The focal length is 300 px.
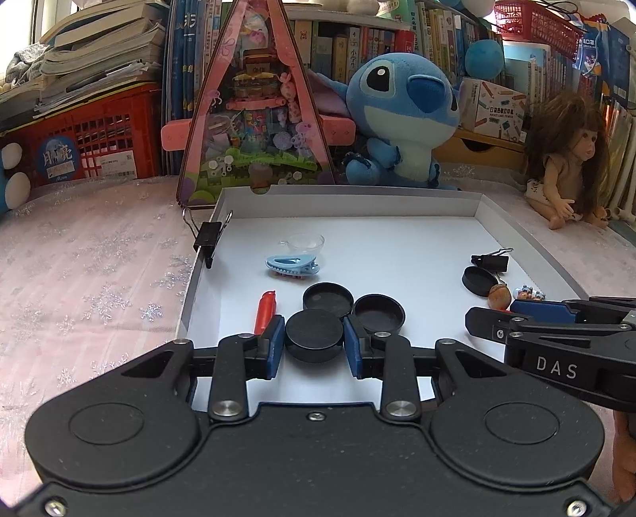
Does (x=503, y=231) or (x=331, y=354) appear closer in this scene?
(x=331, y=354)

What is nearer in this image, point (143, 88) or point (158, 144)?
point (143, 88)

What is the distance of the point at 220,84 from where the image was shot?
0.250 meters

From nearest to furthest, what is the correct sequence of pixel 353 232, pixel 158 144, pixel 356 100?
pixel 353 232 < pixel 356 100 < pixel 158 144

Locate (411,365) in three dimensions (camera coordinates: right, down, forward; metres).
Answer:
(0.028, 0.033, 0.079)

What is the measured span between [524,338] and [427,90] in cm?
27.0

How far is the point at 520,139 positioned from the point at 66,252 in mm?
695

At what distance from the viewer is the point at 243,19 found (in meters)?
0.211

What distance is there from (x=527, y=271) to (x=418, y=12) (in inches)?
17.12

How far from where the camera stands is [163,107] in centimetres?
33.6

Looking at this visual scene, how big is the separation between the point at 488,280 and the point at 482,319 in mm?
81

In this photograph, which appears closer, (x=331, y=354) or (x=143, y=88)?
(x=331, y=354)

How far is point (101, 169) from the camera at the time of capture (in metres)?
0.342

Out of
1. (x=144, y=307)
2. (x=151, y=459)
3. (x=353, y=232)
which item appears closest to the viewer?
(x=151, y=459)

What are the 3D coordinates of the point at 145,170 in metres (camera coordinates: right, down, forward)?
(-0.239, -0.112, 0.356)

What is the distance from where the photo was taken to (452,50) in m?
0.389

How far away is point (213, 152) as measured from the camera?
293 millimetres

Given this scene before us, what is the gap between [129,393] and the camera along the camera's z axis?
57 mm

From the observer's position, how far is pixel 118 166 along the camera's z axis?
0.346 meters

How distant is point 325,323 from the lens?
0.515 ft

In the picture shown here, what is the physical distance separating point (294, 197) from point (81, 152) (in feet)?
1.136

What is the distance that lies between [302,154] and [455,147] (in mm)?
270

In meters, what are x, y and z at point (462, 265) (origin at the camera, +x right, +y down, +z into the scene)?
(0.133, 0.014, 0.248)
